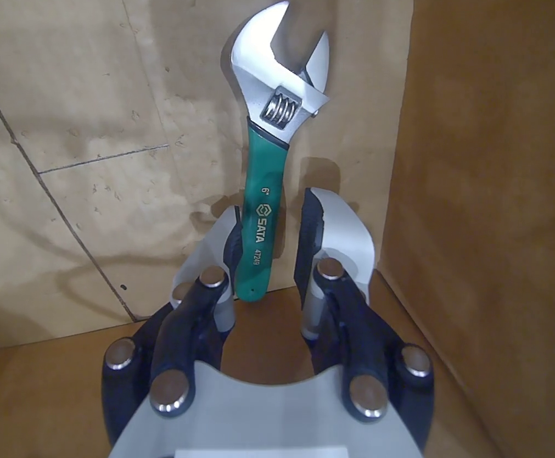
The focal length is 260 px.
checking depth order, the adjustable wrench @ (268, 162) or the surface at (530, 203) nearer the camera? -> That's the surface at (530, 203).
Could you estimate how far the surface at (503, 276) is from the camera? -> I'd estimate 92 mm.
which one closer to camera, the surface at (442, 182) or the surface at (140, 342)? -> The surface at (140, 342) is closer to the camera.
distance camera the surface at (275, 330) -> Roughly 164 mm from the viewpoint.
